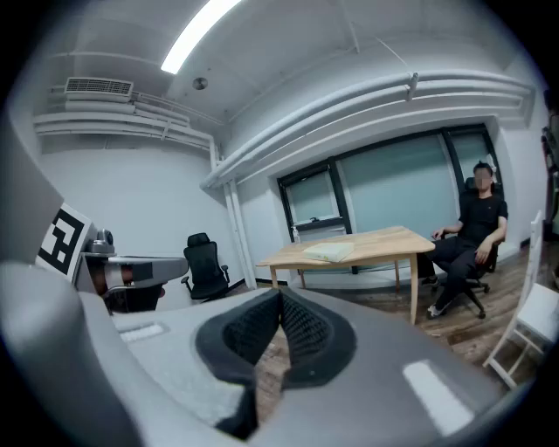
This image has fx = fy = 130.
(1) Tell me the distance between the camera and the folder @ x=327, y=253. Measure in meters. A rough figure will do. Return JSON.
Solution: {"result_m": 0.9}
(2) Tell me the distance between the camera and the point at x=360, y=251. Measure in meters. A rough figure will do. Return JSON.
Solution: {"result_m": 0.9}
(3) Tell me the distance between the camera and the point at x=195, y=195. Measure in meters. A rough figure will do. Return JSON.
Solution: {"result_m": 2.1}
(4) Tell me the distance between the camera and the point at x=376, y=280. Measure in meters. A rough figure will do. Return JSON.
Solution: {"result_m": 1.4}
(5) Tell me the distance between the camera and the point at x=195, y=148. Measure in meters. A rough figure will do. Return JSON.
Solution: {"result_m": 2.1}
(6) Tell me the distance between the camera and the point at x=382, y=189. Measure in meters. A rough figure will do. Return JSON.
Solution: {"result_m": 1.5}
